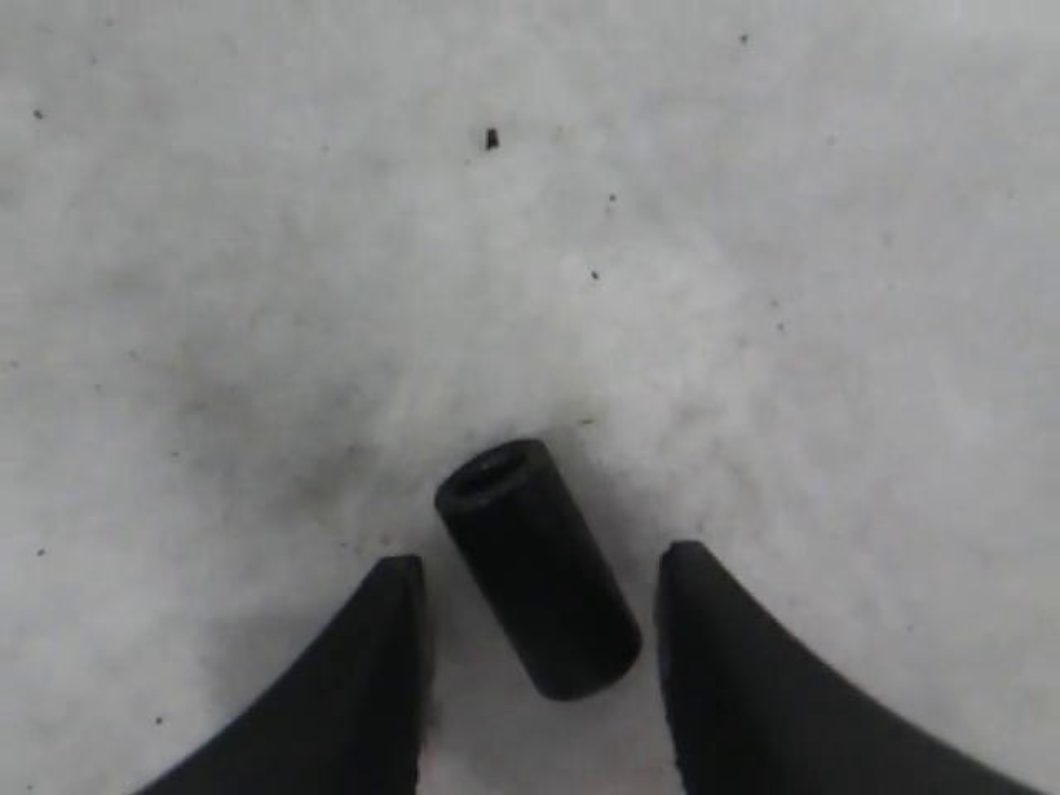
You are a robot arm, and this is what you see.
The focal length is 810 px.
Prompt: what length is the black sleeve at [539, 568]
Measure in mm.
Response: 39

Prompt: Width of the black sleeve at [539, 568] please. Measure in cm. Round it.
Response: 2

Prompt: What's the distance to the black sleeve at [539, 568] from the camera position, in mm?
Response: 112

